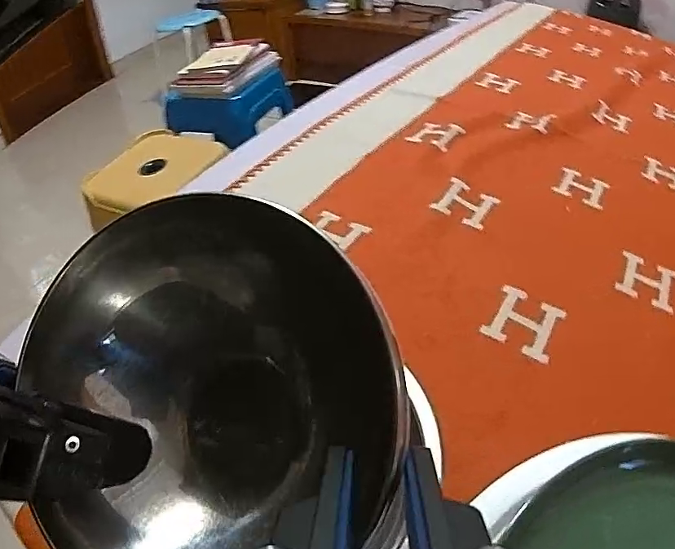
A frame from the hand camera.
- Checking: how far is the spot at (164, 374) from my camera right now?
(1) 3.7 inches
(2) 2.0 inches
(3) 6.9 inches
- 3
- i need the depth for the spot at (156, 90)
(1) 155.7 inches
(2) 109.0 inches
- 2
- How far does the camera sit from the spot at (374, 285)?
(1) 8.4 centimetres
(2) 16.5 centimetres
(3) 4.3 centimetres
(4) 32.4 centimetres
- 4
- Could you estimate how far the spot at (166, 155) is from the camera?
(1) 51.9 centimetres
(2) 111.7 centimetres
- 2
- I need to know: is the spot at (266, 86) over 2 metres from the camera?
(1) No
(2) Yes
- 1
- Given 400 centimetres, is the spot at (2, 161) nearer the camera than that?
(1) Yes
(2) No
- 1
